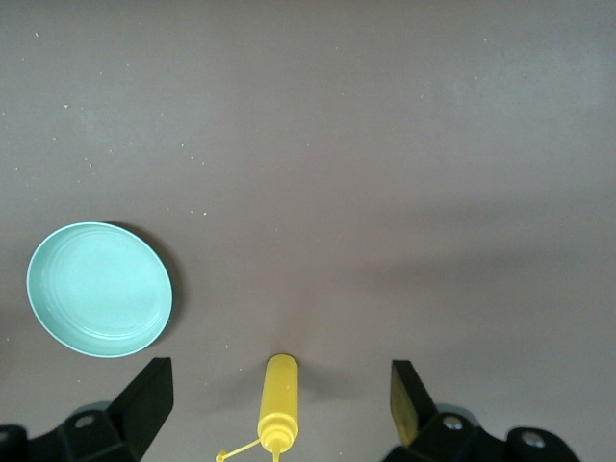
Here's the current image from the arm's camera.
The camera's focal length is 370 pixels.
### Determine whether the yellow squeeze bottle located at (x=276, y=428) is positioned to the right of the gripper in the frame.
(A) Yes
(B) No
B

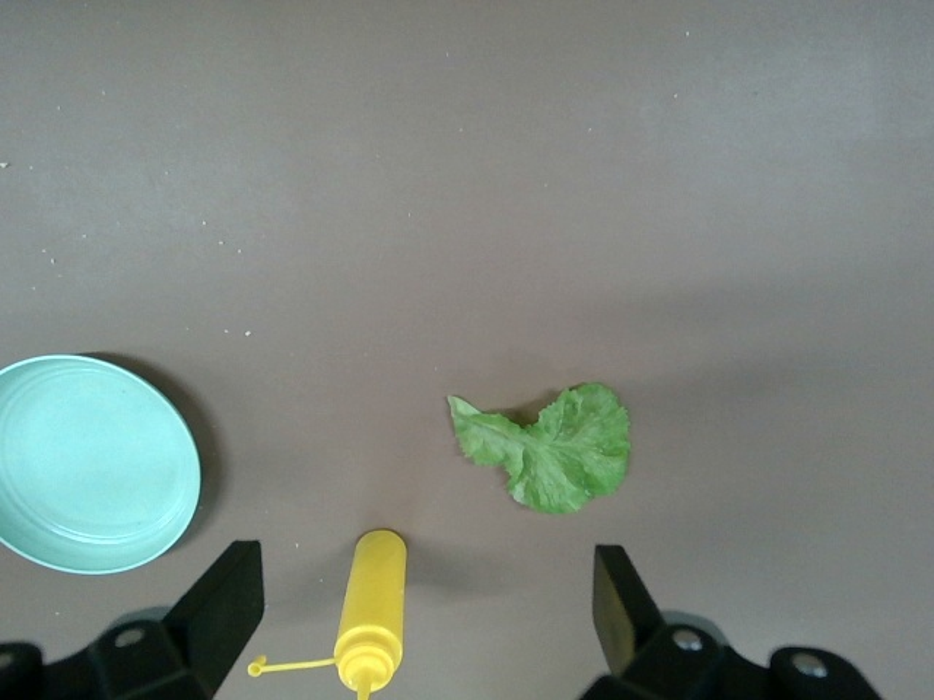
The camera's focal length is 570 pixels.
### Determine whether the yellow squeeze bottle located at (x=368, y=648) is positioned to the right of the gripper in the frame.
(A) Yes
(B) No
B

